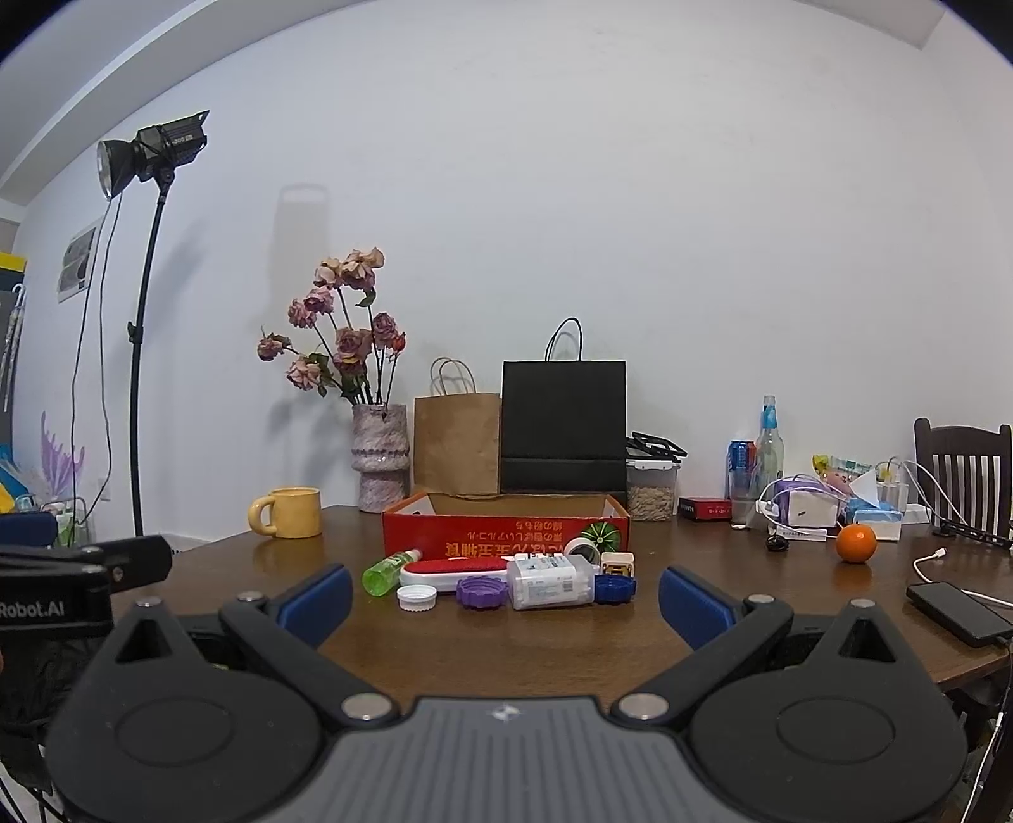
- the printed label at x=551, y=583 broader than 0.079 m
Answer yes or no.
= no
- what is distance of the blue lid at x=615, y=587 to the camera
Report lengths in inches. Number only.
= 18.6
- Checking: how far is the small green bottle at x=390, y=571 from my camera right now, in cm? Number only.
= 50.8
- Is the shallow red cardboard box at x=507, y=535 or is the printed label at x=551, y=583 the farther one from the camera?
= shallow red cardboard box
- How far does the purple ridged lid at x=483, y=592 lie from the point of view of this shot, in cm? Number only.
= 46.8
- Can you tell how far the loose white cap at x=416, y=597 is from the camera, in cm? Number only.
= 45.9
